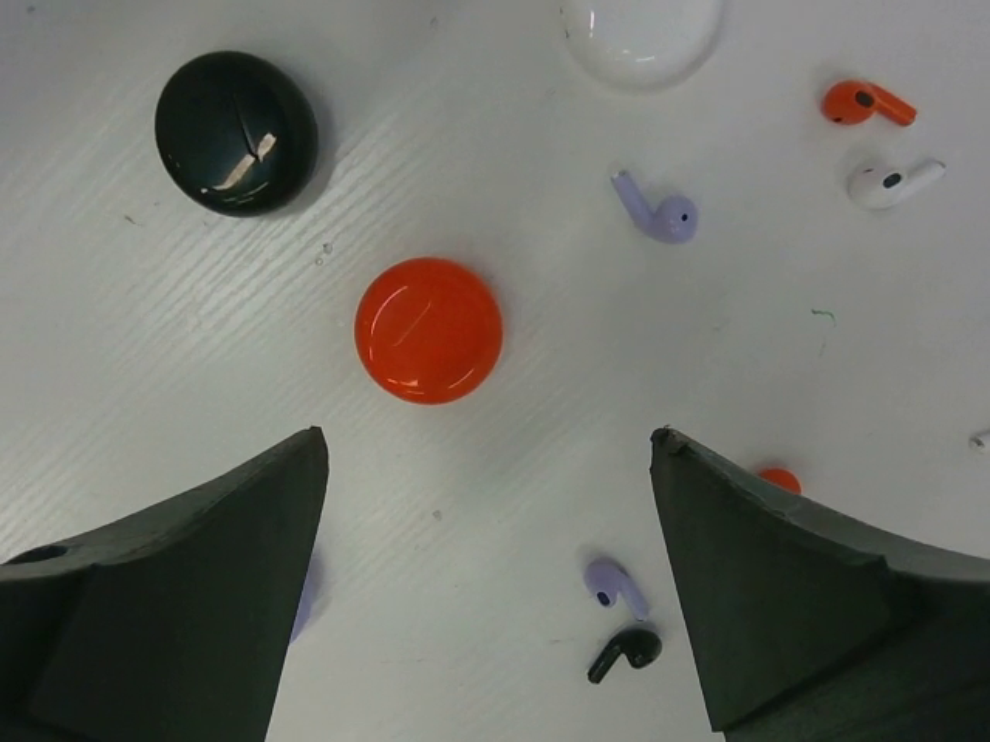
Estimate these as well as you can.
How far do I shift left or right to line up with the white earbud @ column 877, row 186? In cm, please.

It's 12.9 cm right.

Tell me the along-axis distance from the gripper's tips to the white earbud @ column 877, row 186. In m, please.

Something like 0.091 m.

